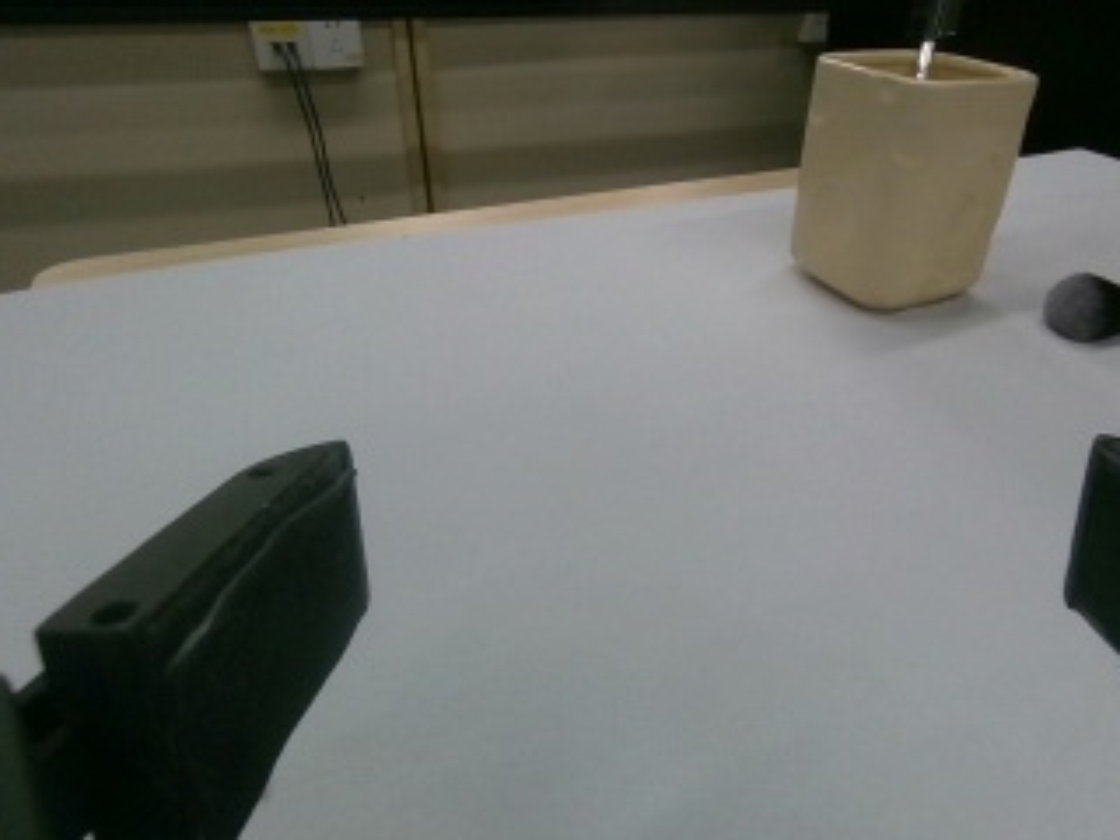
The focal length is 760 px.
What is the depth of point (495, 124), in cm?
151.9
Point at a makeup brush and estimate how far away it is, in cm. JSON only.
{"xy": [1090, 306], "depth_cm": 35.3}
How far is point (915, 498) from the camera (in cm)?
25.9
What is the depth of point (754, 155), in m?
1.888
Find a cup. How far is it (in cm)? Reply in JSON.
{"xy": [911, 148], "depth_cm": 32.7}
